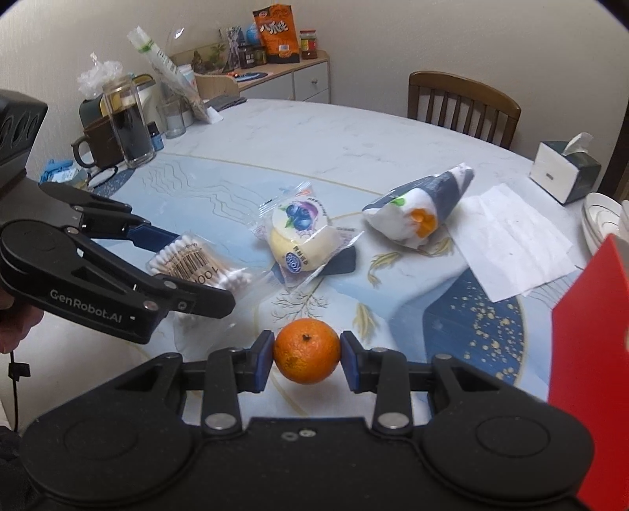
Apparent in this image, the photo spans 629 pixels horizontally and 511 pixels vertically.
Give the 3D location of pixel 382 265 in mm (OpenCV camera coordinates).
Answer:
(70, -3, 273)

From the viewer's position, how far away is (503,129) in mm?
825

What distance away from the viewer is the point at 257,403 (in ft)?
0.63

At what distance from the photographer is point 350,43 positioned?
3.089 feet

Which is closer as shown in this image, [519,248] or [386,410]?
[386,410]

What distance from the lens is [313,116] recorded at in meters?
0.55

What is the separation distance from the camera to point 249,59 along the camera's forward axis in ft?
3.00

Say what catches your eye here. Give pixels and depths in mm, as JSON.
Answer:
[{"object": "paper sheet", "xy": [511, 240], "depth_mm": 282}, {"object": "bun", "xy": [301, 240], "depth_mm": 247}, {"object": "tissue pack", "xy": [417, 212], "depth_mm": 241}]

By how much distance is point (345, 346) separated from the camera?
0.12 metres

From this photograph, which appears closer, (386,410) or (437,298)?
(386,410)

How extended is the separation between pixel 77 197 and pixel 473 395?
237 millimetres

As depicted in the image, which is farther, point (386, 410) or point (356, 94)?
point (356, 94)

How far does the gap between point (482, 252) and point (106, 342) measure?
39.1 cm

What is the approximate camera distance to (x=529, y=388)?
175mm

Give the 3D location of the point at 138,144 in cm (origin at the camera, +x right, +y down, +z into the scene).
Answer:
(-31.6, -23.0, 44.3)

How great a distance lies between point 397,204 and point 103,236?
0.763 feet

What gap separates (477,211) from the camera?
0.31 m

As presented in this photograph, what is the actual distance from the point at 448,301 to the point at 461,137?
1.337ft
